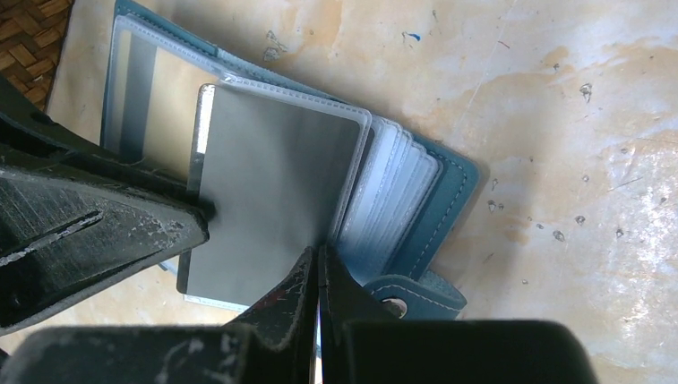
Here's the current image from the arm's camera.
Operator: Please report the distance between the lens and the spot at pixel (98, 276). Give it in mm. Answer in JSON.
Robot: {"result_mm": 131}
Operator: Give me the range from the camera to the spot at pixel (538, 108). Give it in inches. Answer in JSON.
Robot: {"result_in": 4.5}
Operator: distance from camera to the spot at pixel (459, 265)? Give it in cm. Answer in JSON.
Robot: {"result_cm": 13.4}
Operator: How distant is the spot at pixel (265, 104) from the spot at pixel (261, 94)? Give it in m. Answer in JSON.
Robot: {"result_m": 0.003}
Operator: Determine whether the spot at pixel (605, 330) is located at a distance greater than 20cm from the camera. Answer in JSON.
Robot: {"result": false}
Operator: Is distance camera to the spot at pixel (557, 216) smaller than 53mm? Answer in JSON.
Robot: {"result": false}
